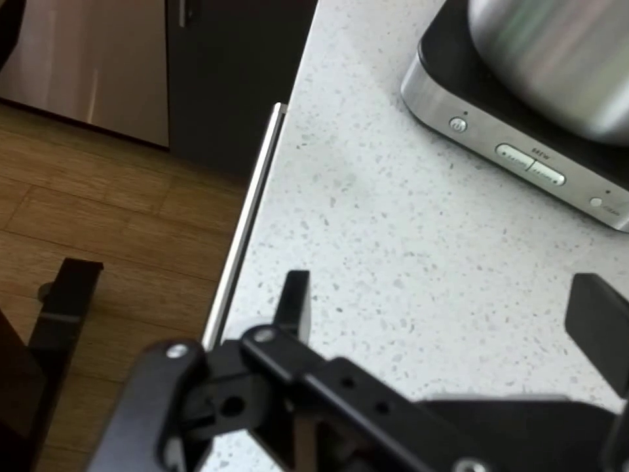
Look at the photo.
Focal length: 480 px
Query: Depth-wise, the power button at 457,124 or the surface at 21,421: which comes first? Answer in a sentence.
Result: Comparing the power button at 457,124 and the surface at 21,421, the smaller distance from the camera belongs to the power button at 457,124.
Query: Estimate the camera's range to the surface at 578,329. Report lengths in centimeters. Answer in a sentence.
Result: The z-distance from the camera to the surface at 578,329 is 14.7 cm.
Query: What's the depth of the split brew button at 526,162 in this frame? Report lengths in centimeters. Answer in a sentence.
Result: The camera sees the split brew button at 526,162 at a depth of 25.4 cm.
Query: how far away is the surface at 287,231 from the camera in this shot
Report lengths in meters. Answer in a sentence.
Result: Along the camera's viewing axis, the surface at 287,231 is 0.219 m out.
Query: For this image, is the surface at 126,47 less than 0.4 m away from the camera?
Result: No.
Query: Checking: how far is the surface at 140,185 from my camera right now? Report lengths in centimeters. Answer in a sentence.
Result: The range from the camera to the surface at 140,185 is 123.5 cm.
